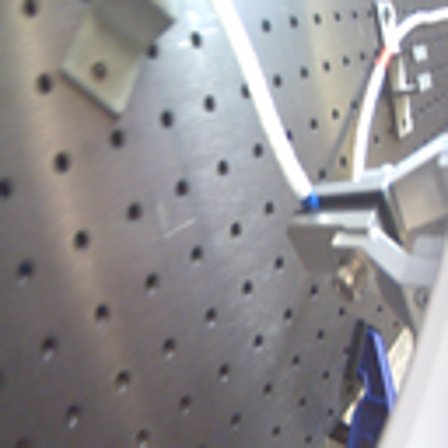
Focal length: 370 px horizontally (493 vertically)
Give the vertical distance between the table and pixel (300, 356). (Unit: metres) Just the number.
0.000

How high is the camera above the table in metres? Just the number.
0.145

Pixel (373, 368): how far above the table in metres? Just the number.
0.017

